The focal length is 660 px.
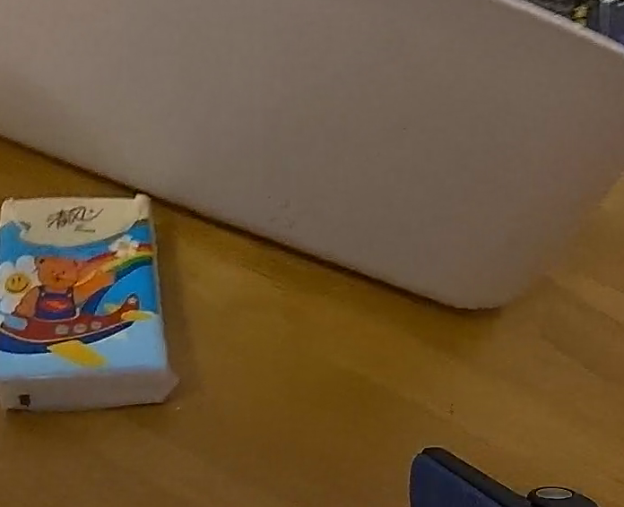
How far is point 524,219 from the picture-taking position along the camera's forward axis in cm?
18.3

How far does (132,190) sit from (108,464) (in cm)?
9.8

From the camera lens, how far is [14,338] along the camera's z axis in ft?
0.545

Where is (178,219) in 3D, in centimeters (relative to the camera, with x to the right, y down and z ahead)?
(-4.5, -1.2, 22.7)

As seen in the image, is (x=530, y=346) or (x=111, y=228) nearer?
(x=111, y=228)

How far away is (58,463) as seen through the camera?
0.165 metres

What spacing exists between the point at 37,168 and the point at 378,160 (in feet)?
0.413

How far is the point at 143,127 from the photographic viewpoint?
0.195 m

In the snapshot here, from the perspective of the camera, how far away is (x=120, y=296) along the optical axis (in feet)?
0.591

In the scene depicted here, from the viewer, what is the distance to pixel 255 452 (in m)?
0.181

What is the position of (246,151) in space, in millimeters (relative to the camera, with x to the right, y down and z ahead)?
(-18, -29, 190)

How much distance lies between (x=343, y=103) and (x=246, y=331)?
0.079 metres

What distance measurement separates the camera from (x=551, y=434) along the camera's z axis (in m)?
0.209

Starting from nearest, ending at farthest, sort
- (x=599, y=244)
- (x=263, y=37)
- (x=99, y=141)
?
(x=263, y=37)
(x=99, y=141)
(x=599, y=244)

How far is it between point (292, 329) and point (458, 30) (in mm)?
108

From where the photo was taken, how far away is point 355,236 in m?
0.206

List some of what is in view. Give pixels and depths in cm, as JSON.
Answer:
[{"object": "tissue pack", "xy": [76, 301], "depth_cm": 17.6}]
